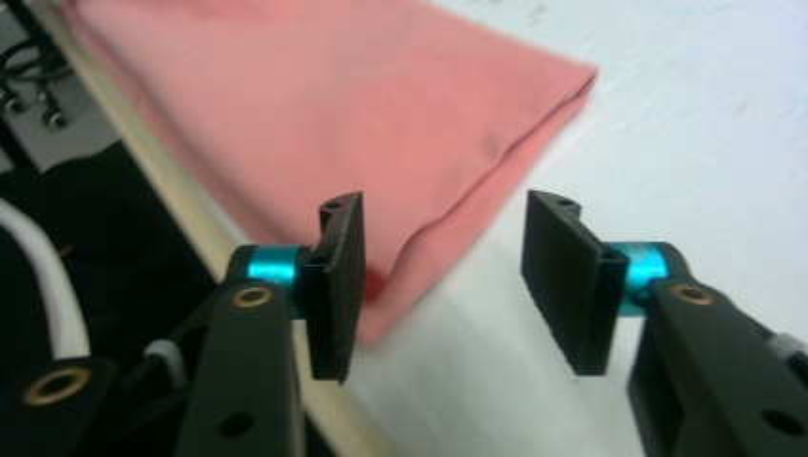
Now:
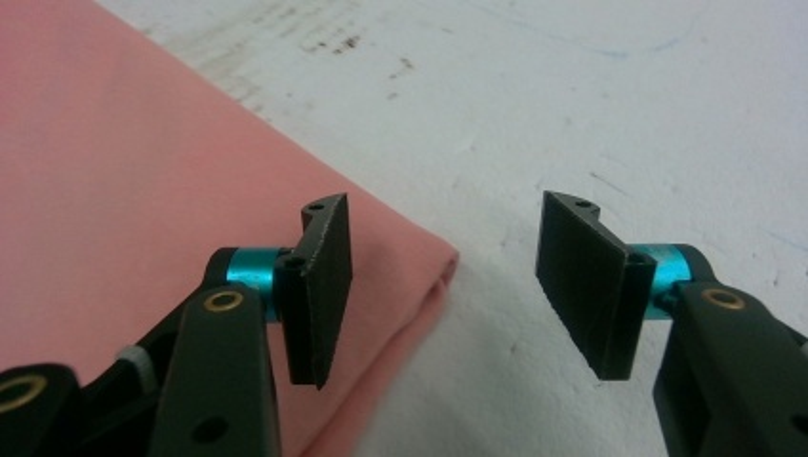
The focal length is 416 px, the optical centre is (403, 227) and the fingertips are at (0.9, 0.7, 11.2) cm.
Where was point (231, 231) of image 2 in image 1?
[473, 44]
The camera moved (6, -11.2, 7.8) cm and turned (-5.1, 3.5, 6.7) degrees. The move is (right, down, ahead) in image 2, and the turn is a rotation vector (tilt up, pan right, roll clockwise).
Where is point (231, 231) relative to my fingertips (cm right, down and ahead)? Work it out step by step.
Same point in image 1: (473, 44)
Lens distortion: small
Corrected for the turn = (473, 44) rotated by (5.1, -3.5, -6.7) degrees = (425, -6)
Shift in y = -6 - 231 = -237 px
Pixels from centre = -6 - 227 = -233 px
Depth = (focal length * move down - pixels from centre * move ahead) / shift = (416 * (-11.2) - (-233) * 7.8) / (-237) = (-4659.2 - (-1817.4)) / (-237) = -2841.8 / (-237) = 12.0 cm
Right of the camera = (x - centre x) * depth / focal length = (231 - 403) * 12.0 / 416 = -5.0 cm
Down from the camera = (y - centre y) * depth / focal length = (231 - 227) * 12.0 / 416 = 0.1 cm
From the fingertips = (right, down, depth) - fingertips = (-5.0, 0.1, 12.0) - (0.9, 0.7, 11.2) = (-5.9, -0.6, 0.8) cm
Would closing now pinch that exact spot? no
